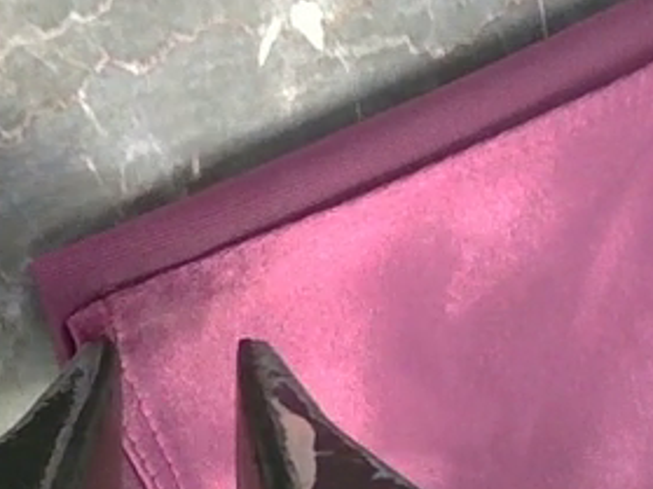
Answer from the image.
the spot at (22,340) distance from lens ... 6 in
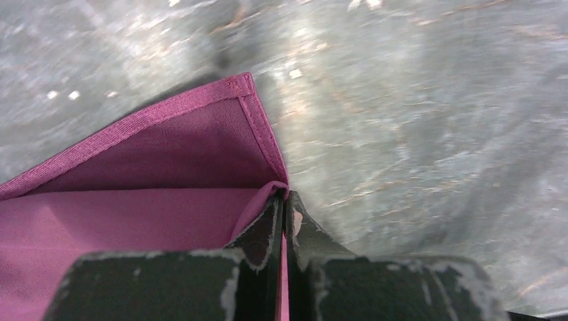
the spot at (190,30) distance from lens ... 4 in
